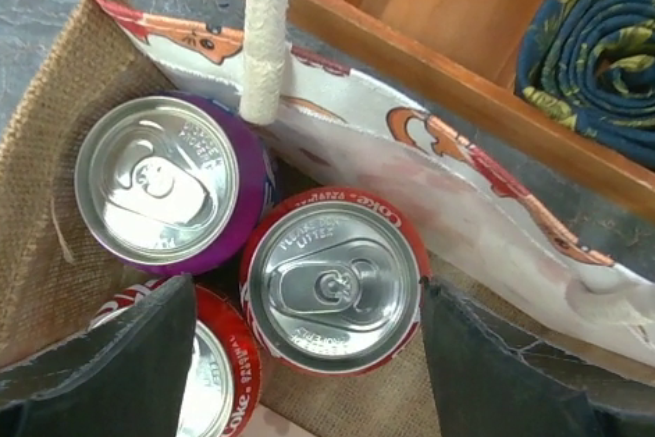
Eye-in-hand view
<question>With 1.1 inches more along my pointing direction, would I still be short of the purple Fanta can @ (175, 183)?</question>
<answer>Yes</answer>
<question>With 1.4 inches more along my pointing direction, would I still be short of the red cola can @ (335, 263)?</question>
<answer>No</answer>
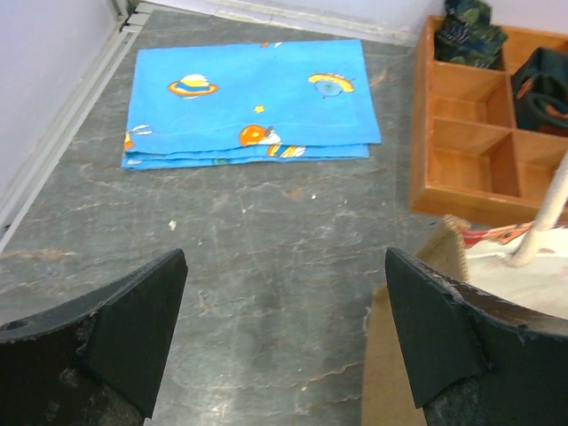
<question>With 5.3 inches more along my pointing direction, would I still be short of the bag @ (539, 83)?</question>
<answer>Yes</answer>
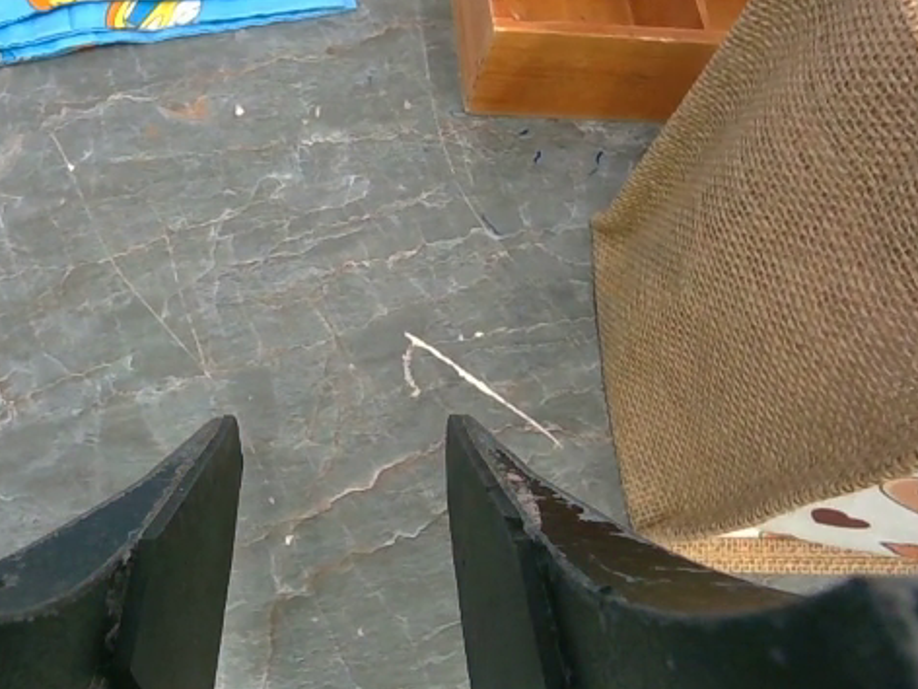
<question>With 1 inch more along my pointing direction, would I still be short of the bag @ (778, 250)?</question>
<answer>Yes</answer>
